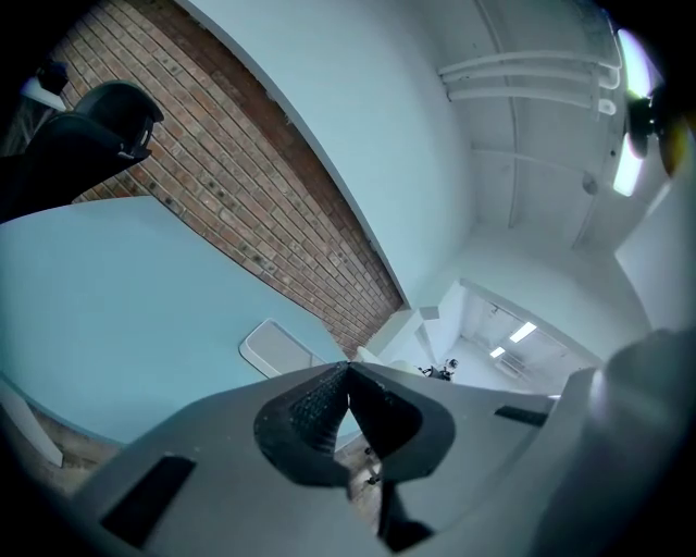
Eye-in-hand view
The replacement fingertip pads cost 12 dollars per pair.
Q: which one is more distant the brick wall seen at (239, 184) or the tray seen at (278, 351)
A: The brick wall.
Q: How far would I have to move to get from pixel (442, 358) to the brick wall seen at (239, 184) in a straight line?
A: 715 cm.
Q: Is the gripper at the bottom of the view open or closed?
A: The gripper appears to be closed, with its fingertips meeting.
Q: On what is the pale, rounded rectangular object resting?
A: The light blue surface
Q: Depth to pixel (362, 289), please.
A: 143 cm.
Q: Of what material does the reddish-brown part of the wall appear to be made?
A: Brick
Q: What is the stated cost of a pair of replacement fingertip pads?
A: A pair of replacement fingertip pads costs 12 dollars.
